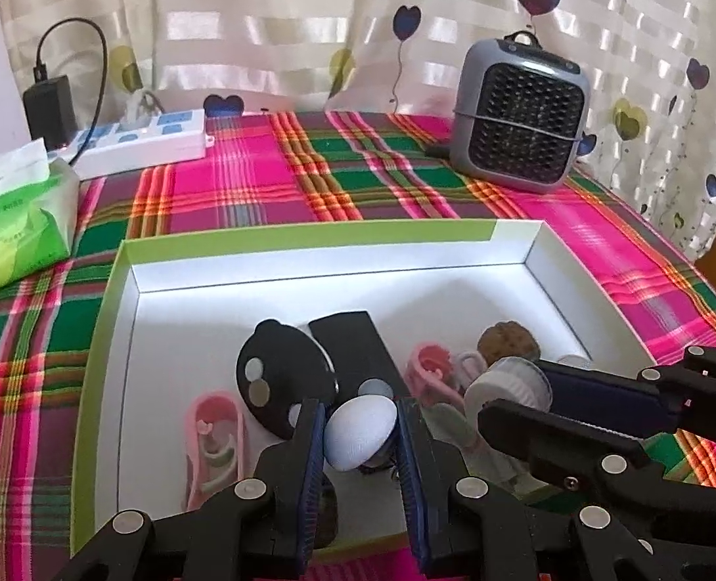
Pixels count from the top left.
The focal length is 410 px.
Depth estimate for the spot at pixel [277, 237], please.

192 millimetres

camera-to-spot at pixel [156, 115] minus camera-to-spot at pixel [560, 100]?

58 millimetres

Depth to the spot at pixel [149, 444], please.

137 millimetres

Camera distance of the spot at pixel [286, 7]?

339 millimetres

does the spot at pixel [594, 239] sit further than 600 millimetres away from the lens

No

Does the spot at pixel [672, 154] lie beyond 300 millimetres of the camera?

Yes

